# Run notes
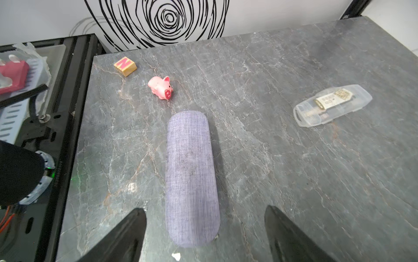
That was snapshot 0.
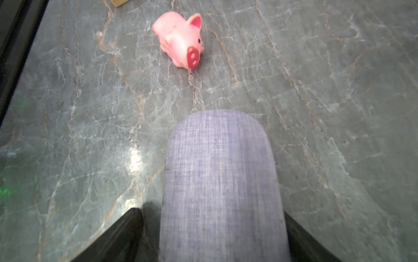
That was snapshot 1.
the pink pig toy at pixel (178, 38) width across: 1.3 in
